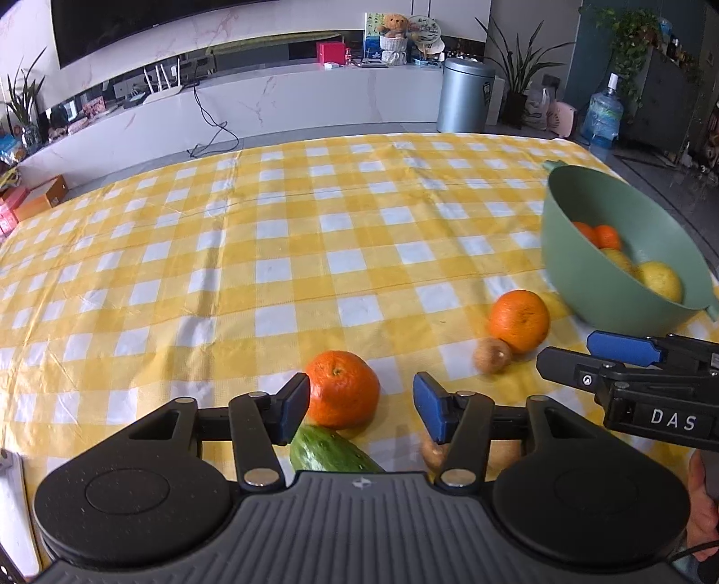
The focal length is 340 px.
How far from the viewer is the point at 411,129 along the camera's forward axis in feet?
5.01

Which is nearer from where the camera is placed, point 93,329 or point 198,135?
point 93,329

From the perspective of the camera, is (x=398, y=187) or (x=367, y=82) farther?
(x=367, y=82)

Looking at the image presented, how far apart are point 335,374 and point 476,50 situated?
2174mm

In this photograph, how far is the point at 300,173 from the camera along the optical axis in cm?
38.8

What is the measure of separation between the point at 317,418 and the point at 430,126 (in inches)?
68.53

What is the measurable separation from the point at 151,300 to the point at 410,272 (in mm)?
228

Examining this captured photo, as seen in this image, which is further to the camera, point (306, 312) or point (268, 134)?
point (268, 134)

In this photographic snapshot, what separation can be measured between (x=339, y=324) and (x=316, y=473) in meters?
0.18

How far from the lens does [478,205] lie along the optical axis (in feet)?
1.16

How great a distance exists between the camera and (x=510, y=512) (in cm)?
4.7

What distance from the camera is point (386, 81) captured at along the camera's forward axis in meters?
1.40

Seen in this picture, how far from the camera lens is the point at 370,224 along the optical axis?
321mm

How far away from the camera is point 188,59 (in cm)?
122.0

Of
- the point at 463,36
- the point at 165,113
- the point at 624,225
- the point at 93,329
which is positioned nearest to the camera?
the point at 93,329

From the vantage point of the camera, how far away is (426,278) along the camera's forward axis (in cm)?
27.6

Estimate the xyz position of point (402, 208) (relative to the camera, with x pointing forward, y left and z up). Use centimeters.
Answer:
(34.2, -4.4, 9.7)

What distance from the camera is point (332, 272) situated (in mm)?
278

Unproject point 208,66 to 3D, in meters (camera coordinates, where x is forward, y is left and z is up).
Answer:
(1.290, 0.790, 1.209)

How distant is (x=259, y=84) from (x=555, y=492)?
1.68 meters

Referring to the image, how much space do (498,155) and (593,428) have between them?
1.603ft

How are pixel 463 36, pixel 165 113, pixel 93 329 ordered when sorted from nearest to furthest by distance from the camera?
pixel 93 329 < pixel 165 113 < pixel 463 36

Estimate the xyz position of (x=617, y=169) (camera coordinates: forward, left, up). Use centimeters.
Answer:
(153.9, -162.7, 82.8)
